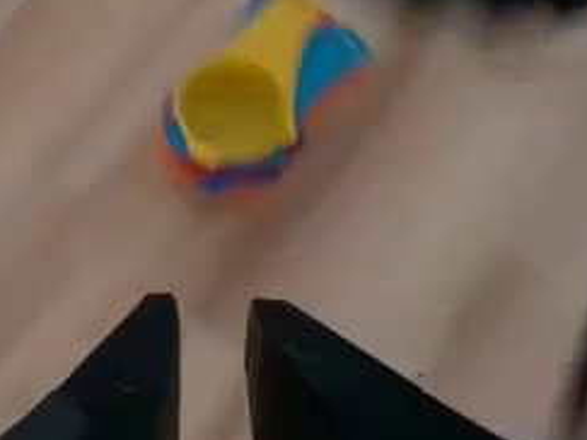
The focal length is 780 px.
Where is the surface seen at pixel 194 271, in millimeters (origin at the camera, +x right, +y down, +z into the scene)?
(-62, 32, 480)

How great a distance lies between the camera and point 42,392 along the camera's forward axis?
0.436 metres

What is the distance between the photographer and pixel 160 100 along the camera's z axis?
0.506 meters

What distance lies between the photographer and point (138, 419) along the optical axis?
6.9 centimetres

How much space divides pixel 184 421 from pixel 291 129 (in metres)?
0.179

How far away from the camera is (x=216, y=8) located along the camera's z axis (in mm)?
536

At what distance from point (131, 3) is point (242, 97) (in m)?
0.132

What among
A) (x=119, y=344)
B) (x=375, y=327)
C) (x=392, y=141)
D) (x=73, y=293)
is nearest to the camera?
(x=119, y=344)

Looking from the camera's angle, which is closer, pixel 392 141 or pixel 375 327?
pixel 375 327

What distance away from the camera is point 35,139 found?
47.8 cm

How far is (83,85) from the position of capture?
49.6 centimetres

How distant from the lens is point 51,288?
0.454 meters

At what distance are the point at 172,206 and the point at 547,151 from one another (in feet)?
0.851

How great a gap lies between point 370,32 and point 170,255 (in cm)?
21.5

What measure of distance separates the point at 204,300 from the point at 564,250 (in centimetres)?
24.0

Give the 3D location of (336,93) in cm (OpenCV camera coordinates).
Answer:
(2.7, -8.6, 54.0)

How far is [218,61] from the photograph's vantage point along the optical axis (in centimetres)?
45.1

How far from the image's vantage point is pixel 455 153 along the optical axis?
0.548 metres

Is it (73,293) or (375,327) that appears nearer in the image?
(73,293)

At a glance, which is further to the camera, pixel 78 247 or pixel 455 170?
pixel 455 170

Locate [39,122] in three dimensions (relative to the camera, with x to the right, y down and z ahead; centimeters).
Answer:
(-16.3, -6.3, 48.2)

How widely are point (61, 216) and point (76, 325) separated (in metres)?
0.068

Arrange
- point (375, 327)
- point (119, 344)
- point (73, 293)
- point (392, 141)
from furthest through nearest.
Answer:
point (392, 141) → point (375, 327) → point (73, 293) → point (119, 344)
